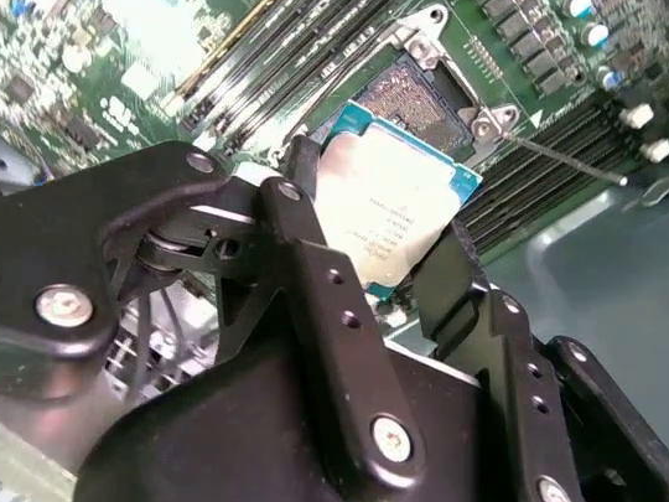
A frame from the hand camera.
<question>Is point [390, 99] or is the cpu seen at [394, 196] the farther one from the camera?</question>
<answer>Point [390, 99].</answer>
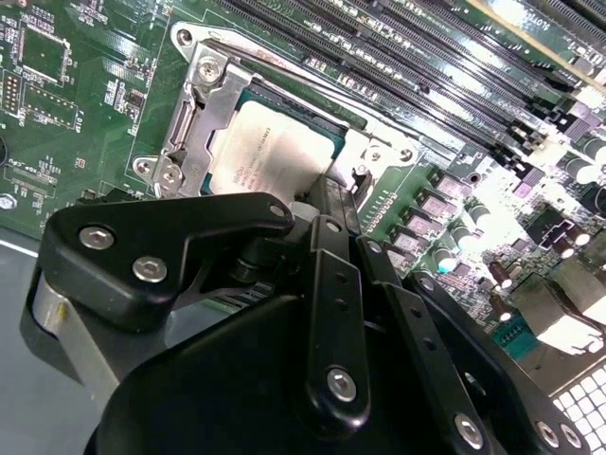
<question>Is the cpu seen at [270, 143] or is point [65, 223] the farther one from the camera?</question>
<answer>The cpu seen at [270, 143].</answer>
